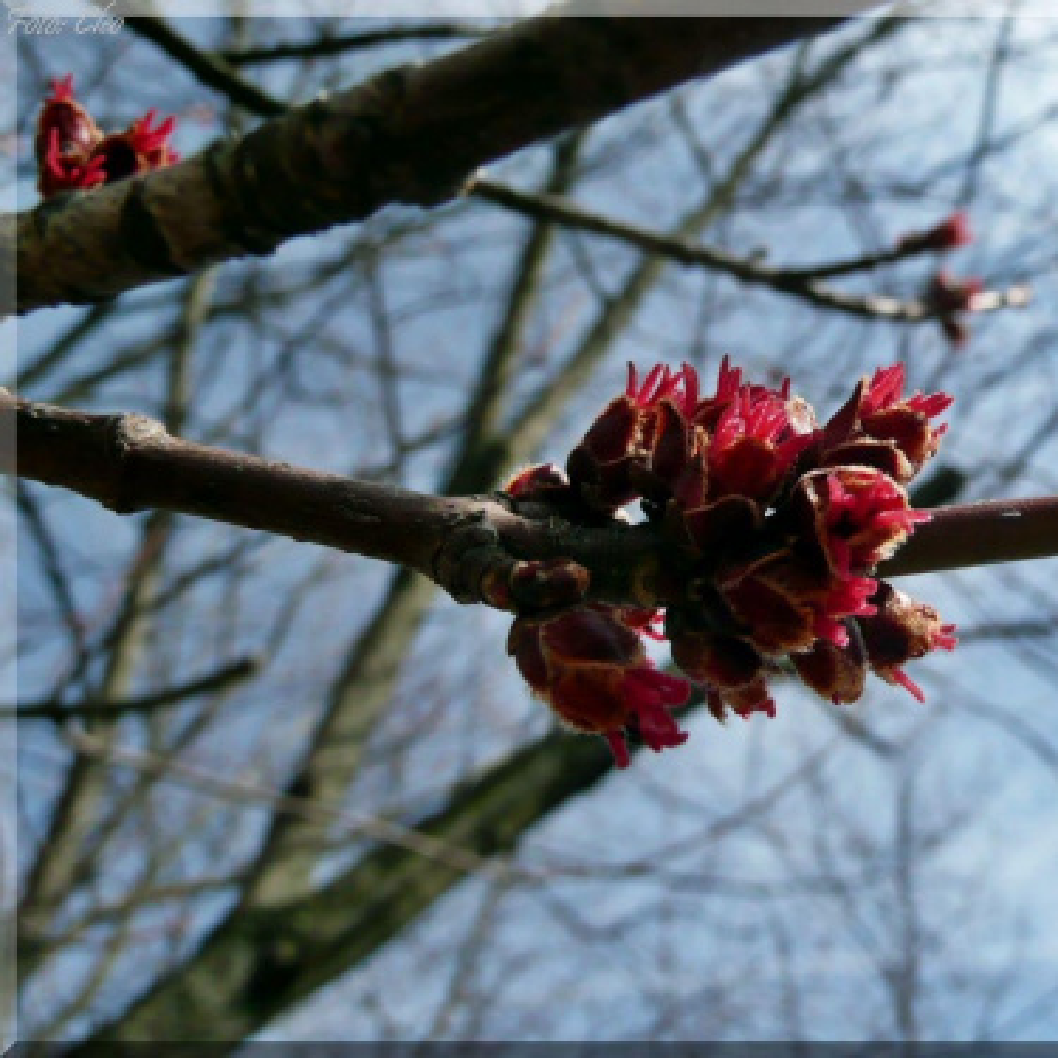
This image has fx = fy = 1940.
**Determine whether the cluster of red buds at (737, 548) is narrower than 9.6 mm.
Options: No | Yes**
No

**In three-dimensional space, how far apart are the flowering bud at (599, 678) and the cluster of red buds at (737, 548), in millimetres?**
9 mm

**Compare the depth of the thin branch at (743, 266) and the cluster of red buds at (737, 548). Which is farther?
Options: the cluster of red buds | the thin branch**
the thin branch

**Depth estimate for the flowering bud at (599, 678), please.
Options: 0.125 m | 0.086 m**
0.086 m

